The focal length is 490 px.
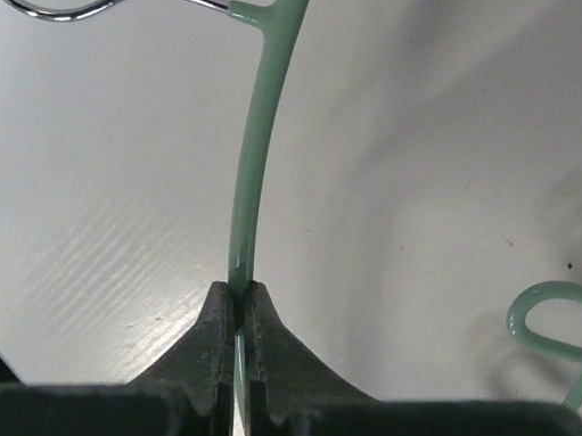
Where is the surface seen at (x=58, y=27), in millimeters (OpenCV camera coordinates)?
(-95, -78, 194)

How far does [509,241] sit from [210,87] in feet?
0.37

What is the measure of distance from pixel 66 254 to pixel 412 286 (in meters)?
0.16

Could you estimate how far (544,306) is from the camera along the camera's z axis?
157 millimetres

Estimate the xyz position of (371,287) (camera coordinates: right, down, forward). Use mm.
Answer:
(28, 25, 176)

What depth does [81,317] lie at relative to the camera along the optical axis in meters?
0.24

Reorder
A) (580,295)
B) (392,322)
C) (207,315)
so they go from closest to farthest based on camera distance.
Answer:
1. (207,315)
2. (580,295)
3. (392,322)

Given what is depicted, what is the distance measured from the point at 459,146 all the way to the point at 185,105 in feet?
0.32

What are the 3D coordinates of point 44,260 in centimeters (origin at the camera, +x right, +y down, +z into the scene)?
(-12.4, 2.1, 23.7)

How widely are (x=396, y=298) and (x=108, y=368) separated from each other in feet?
0.51

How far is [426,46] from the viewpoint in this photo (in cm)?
14.9

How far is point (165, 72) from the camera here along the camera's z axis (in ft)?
0.60

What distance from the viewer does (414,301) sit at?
0.565ft

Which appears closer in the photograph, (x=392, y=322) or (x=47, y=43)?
(x=392, y=322)

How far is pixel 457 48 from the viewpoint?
0.15 m

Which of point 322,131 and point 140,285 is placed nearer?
point 322,131

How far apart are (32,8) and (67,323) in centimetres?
15.0

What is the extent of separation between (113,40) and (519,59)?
0.463ft

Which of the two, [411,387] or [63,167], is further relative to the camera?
[63,167]

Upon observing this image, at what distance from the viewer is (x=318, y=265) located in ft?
0.60

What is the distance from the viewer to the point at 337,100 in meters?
0.16

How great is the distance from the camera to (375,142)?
162 mm

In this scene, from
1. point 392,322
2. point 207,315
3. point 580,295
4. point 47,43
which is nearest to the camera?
point 207,315
